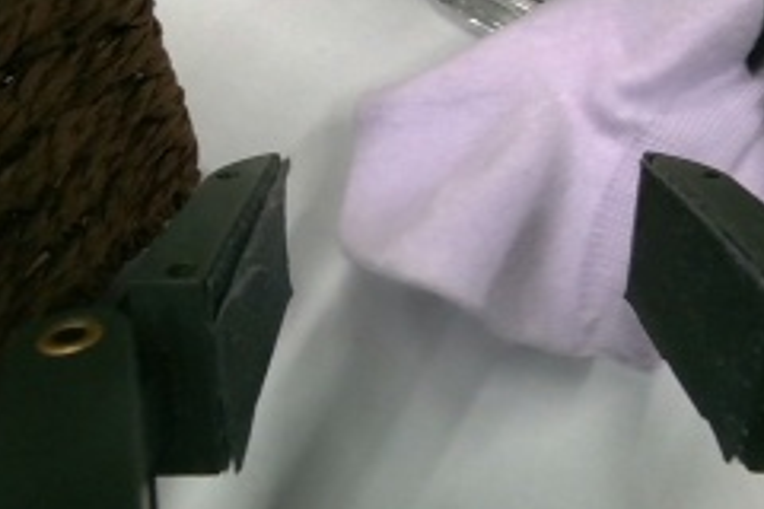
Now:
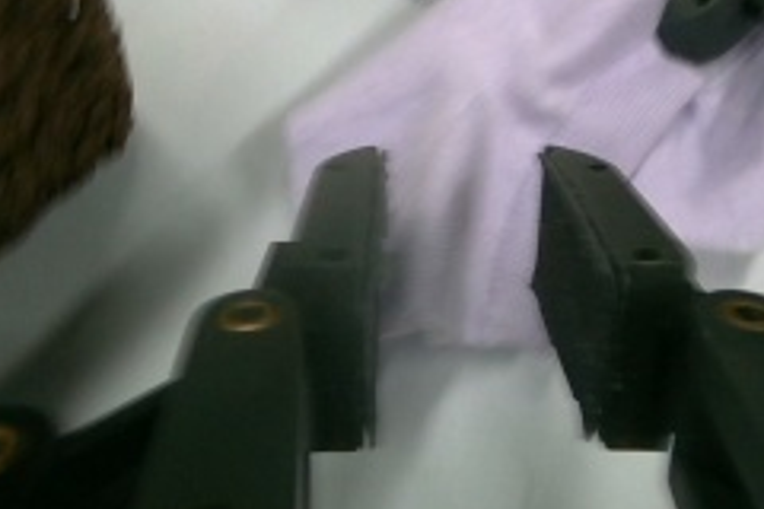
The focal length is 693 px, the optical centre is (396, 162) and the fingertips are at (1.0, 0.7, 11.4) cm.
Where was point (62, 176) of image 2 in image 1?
[133, 231]
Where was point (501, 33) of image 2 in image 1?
[584, 47]
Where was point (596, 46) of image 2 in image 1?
[682, 64]
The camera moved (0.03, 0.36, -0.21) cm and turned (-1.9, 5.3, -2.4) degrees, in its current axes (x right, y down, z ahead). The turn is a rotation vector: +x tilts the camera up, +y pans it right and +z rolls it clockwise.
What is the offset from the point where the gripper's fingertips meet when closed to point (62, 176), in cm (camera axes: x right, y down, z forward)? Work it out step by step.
Same point in image 1: (133, 231)
Lens distortion: small
Corrected for the turn = (133, 231) rotated by (1.9, -5.3, 2.4) degrees = (55, 197)
Shift in y = 197 - 176 = 21 px
Pixels from centre = 197 - 162 = 35 px
Depth = (focal length * move down - pixels from centre * move ahead) / shift = (693 * 0.36 - 35 * (-0.21)) / 21 = (249.48 - (-7.35)) / 21 = 256.83 / 21 = 12.2 cm
Right of the camera = (x - centre x) * depth / focal length = (62 - 396) * 12.2 / 693 = -5.9 cm
Down from the camera = (y - centre y) * depth / focal length = (176 - 162) * 12.2 / 693 = 0.2 cm
From the fingertips = (right, down, depth) - fingertips = (-5.9, 0.2, 12.2) - (1.0, 0.7, 11.4) = (-6.9, -0.5, 0.8) cm
If I closed now, would that point be between the fingertips? no
